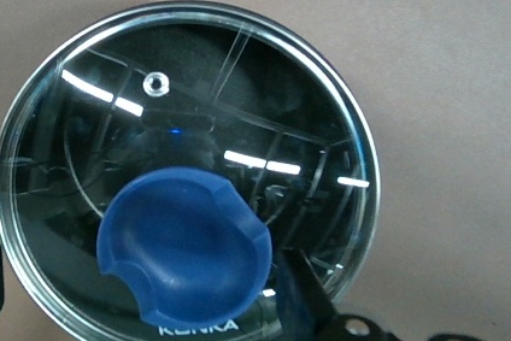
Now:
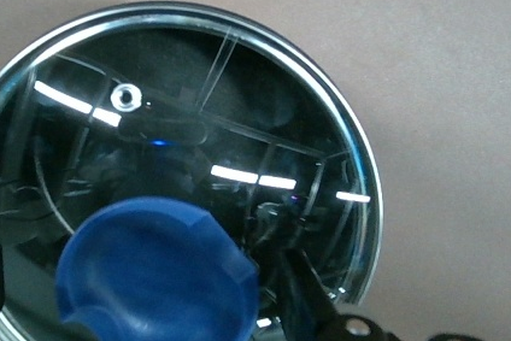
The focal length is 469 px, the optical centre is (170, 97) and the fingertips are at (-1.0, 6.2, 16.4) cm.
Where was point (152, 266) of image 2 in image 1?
[179, 227]
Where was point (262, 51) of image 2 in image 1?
[275, 45]
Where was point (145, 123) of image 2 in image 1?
[165, 112]
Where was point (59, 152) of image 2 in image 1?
[86, 137]
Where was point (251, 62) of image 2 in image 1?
[263, 54]
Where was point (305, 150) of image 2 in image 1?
[310, 138]
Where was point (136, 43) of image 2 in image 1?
[158, 38]
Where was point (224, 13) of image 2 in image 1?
[241, 11]
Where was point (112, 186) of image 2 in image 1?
[139, 164]
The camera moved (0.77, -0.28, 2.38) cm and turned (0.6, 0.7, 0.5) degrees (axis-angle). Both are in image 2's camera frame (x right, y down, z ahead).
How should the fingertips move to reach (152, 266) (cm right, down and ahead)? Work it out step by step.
Same point in image 1: (179, 227)
Lens distortion: small
With the camera's turn undone = (179, 227) rotated by (-0.6, -0.7, -0.5) degrees = (174, 232)
Disparity in y = 232 - 266 = -34 px
Pixels from centre = 232 - 97 = 135 px
Depth = (focal length * move down - pixels from centre * move ahead) / disparity = (469 * (-0.28) - 135 * 2.38) / (-34) = (-131.32 - 321.3) / (-34) = -452.62 / (-34) = 13.3 cm
Right of the camera = (x - centre x) * depth / focal length = (152 - 170) * 13.3 / 469 = -0.5 cm
Down from the camera = (y - centre y) * depth / focal length = (266 - 97) * 13.3 / 469 = 4.8 cm
From the fingertips = (right, down, depth) - fingertips = (-0.5, 4.8, 13.3) - (-1.0, 6.2, 16.4) = (0.5, -1.4, -3.1) cm
Between the fingers? maybe
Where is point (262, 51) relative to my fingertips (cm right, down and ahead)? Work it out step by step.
Same point in image 1: (275, 45)
Lens distortion: small
With the camera's turn undone = (275, 45) rotated by (-0.6, -0.7, -0.5) degrees = (268, 49)
Disparity in x = 268 - 262 = 6 px, too small to triangulate
Depth by eye: about 17.4 cm
Right of the camera = (x - centre x) * depth / focal length = (262 - 170) * 17.4 / 469 = 3.4 cm
Down from the camera = (y - centre y) * depth / focal length = (51 - 97) * 17.4 / 469 = -1.7 cm
From the fingertips = (right, down, depth) - fingertips = (3.4, -1.7, 17.4) - (-1.0, 6.2, 16.4) = (4.4, -7.9, 1.0) cm
Between the fingers? no
